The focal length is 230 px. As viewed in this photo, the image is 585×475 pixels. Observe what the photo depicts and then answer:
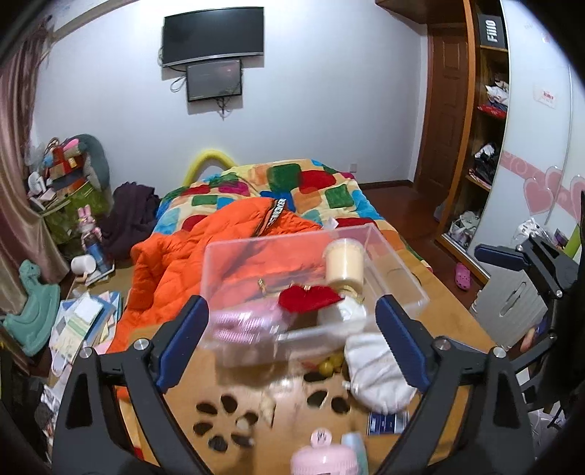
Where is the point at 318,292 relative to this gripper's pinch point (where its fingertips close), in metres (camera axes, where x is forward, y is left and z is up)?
(0.134, -0.031, -0.033)

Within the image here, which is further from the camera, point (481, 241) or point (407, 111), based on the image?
point (407, 111)

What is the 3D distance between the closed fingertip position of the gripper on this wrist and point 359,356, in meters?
0.132

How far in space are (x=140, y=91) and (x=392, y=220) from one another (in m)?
2.255

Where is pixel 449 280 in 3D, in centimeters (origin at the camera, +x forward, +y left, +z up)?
(118.8, -101.8, -28.9)

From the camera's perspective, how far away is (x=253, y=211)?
0.449 meters

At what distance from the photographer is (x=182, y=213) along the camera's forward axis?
753 mm

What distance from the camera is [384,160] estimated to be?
2.173 meters

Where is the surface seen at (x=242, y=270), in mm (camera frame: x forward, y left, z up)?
(342, 78, -54)

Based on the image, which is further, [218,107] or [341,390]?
[218,107]

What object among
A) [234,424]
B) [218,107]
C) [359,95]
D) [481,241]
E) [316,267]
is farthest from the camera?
[359,95]

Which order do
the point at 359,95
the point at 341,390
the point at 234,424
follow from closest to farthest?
the point at 234,424, the point at 341,390, the point at 359,95

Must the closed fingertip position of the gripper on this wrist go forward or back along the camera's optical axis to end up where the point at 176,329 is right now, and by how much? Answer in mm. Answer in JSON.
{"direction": "back", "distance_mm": 52}

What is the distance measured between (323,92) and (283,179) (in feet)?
3.765

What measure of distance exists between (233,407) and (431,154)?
2.560m

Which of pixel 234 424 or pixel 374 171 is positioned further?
pixel 374 171

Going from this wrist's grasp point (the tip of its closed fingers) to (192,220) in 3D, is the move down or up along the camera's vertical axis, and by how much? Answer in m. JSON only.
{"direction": "up", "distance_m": 0.086}

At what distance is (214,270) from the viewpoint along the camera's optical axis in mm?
307

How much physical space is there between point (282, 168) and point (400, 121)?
1742 millimetres

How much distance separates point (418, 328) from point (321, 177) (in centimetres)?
88.7

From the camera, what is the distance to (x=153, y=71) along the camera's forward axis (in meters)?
1.034

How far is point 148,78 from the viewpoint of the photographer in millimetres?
1054

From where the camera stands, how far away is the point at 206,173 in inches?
64.21

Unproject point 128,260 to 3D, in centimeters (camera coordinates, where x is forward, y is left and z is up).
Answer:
(79.3, 72.2, -10.8)

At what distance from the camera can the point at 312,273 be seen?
1.179 feet

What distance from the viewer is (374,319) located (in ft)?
0.689

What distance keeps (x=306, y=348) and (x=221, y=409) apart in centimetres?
12.5
